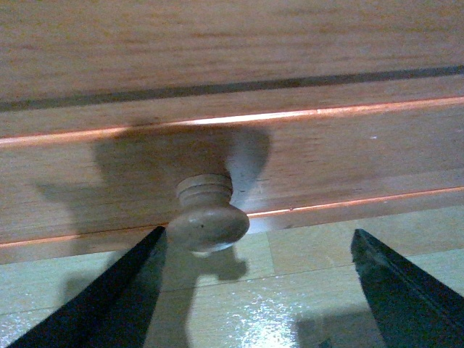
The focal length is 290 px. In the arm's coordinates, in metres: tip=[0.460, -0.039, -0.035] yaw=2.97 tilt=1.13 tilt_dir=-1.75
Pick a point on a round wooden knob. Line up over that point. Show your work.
Round wooden knob: pixel (209, 217)
Going straight down, the gripper lands at: (229, 338)
Error right in the picture ≈ -0.016 m
Error up in the picture ≈ -0.004 m
Picture right, in the arm's axes = (cos(yaw), sin(yaw)) = (cos(2.97), sin(2.97)) = (-0.985, 0.171)
Picture up, in the arm's axes = (-sin(yaw), cos(yaw)) = (-0.171, -0.985)
Move = error right × picture right + error up × picture up = -0.016 × (-0.985, 0.171) + (-0.004) × (-0.171, -0.985) = (0.016, 0.001) m
Target = tip + move = (0.460, -0.039) + (0.016, 0.001) = (0.476, -0.038) m
Length of the move = √(0.016² + 0.001²) = 0.016 m
Lined up before the move (within 0.02 m)? 0.016 < 0.02, so yes
